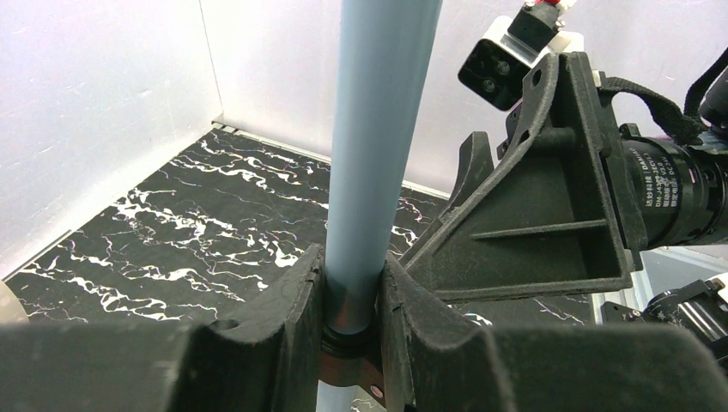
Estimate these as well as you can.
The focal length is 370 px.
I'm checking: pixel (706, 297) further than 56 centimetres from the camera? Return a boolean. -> False
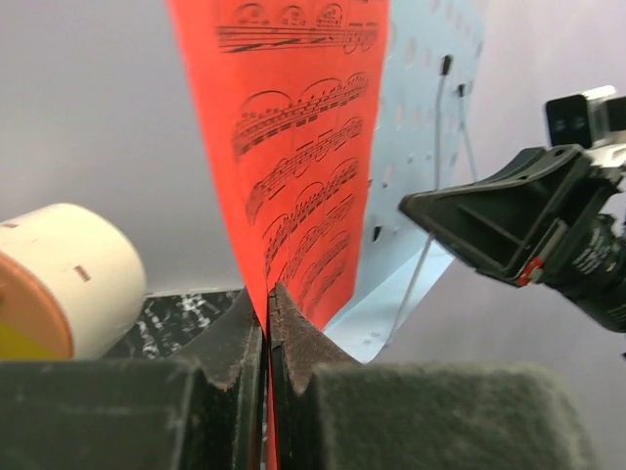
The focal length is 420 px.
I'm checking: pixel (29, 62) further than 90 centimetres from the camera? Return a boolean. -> False
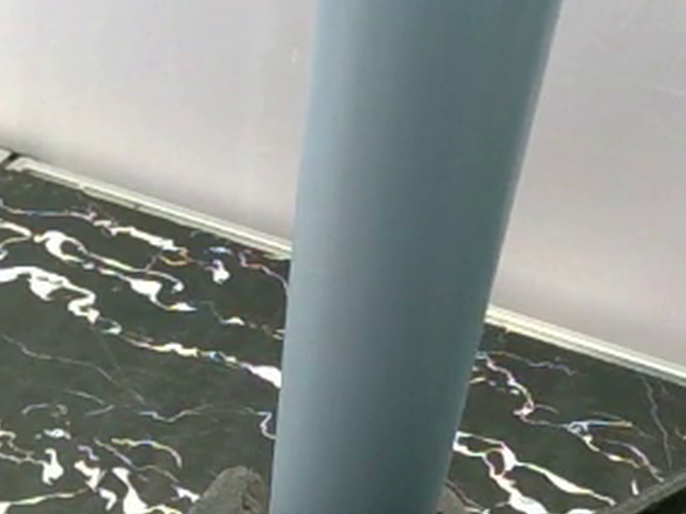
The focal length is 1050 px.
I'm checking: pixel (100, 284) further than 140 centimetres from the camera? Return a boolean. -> False
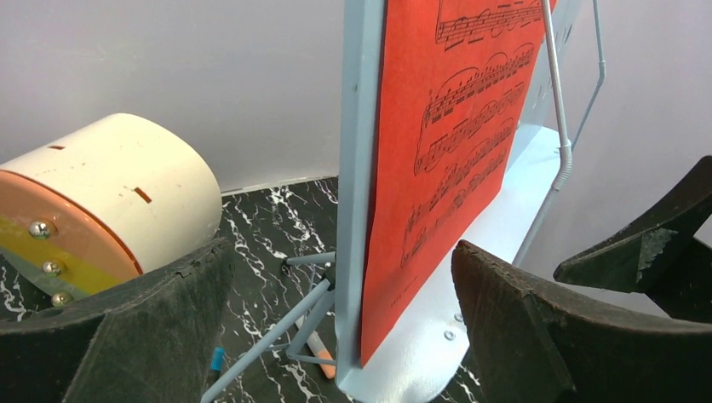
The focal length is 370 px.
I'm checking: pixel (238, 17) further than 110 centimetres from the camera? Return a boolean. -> False
